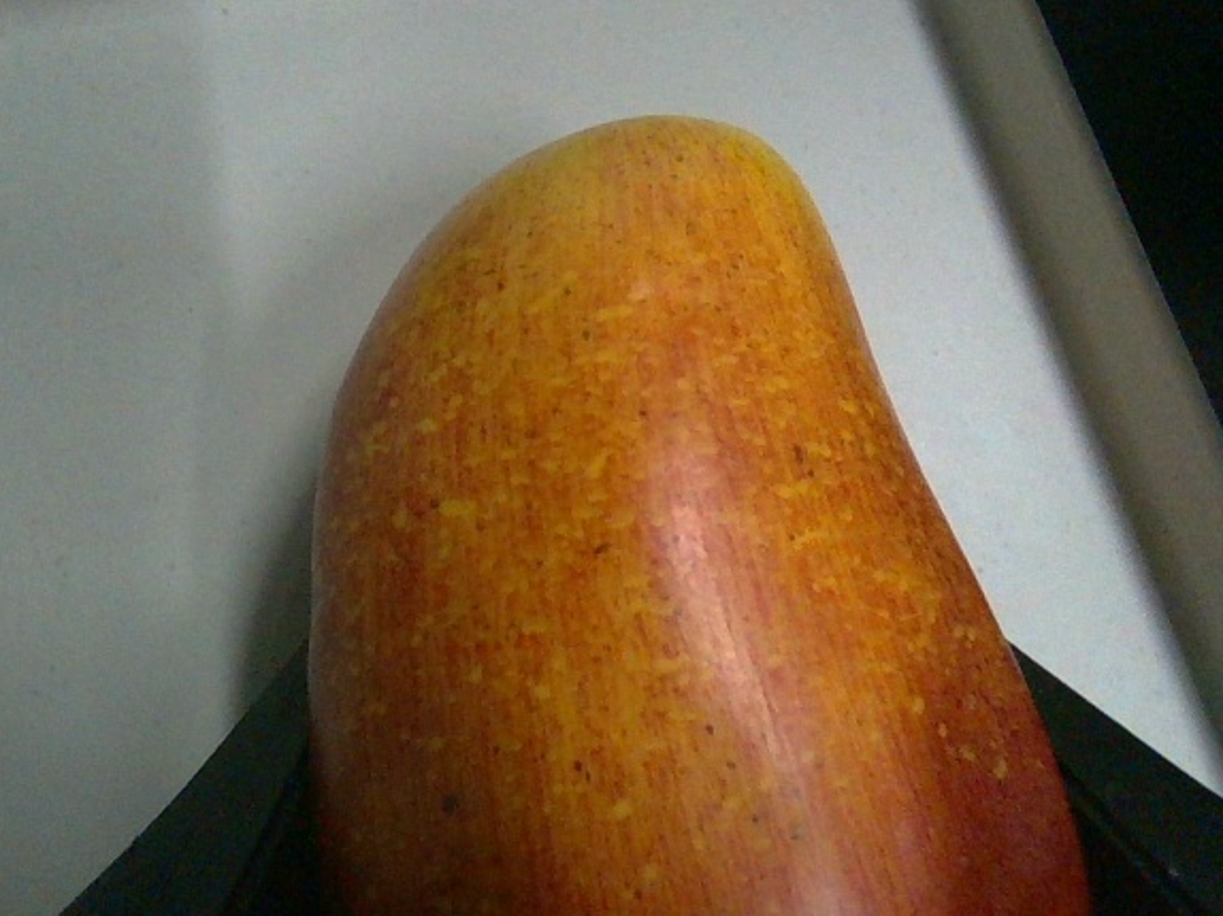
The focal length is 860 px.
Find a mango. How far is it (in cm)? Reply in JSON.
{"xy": [648, 535], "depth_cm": 5.8}
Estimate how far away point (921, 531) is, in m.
0.07
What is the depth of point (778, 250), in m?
0.07
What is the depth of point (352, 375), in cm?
7.7
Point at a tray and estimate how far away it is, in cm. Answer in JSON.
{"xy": [73, 214], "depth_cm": 12.0}
